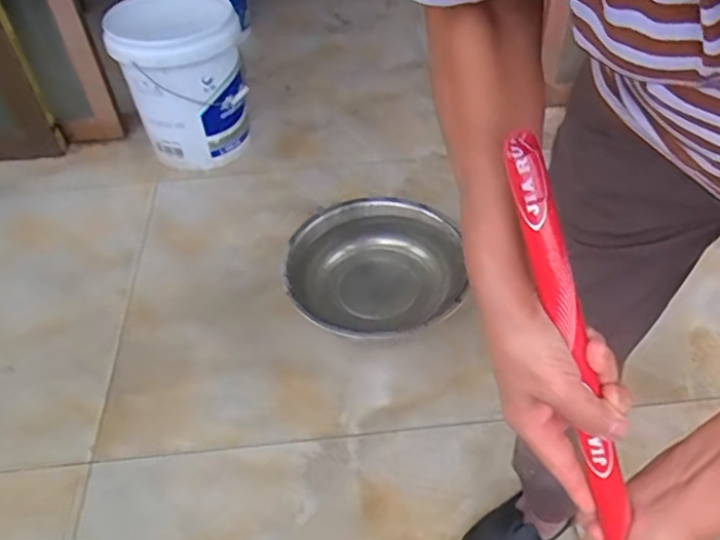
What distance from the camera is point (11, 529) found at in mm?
964

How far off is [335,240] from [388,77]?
2.600ft

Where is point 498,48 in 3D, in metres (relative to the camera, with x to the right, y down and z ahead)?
(0.084, -0.133, 0.369)

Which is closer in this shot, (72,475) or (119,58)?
(72,475)

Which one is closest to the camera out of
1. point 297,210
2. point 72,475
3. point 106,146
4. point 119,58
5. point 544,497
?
point 544,497

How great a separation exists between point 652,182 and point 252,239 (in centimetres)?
98.4

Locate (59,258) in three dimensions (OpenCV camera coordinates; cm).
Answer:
(-59.7, -2.4, 124.0)

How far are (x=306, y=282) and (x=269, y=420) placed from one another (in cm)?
26.8

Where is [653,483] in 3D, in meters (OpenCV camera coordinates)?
(0.190, 0.138, 0.395)

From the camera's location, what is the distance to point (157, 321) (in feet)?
3.94

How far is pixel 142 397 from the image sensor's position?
1101mm

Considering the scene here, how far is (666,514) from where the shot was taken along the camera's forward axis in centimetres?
37.7

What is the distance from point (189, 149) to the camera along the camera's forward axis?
4.728 feet

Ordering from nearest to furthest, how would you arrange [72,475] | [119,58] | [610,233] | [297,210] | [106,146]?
[610,233] → [72,475] → [119,58] → [297,210] → [106,146]

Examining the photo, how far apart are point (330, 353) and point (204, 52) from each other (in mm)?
714

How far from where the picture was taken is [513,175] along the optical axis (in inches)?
13.49

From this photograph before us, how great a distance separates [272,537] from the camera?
0.95 m

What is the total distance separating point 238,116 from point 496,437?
3.086ft

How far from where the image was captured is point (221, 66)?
138.6cm

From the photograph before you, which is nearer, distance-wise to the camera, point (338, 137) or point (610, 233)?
point (610, 233)

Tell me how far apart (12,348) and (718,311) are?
4.448ft

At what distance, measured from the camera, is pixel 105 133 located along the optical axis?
1.55m

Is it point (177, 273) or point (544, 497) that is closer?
point (544, 497)
